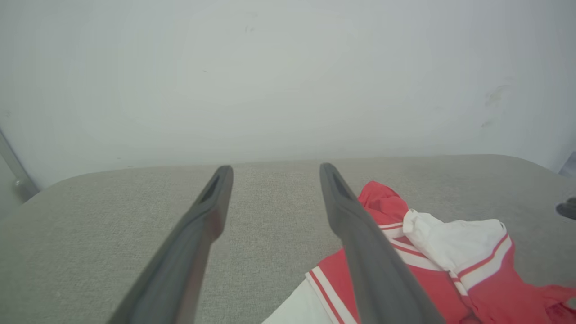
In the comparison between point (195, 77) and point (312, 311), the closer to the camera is point (312, 311).
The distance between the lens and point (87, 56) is 0.470 m.
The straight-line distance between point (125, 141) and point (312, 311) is 0.608 m.
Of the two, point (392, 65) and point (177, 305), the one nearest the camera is point (177, 305).
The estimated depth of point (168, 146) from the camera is 0.589 m.
